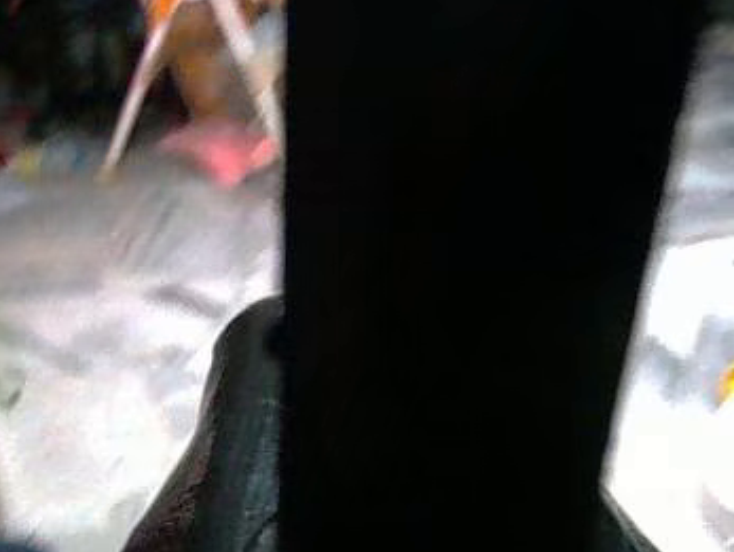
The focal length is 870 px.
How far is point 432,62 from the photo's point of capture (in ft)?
0.182

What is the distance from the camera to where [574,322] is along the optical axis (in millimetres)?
58

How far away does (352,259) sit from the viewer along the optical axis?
5.7 centimetres

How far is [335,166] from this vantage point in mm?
57

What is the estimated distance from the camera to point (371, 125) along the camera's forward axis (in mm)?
56

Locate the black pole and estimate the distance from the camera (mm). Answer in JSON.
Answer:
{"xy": [476, 250], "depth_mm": 57}

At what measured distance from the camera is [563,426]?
0.059 m

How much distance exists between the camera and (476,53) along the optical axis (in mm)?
55
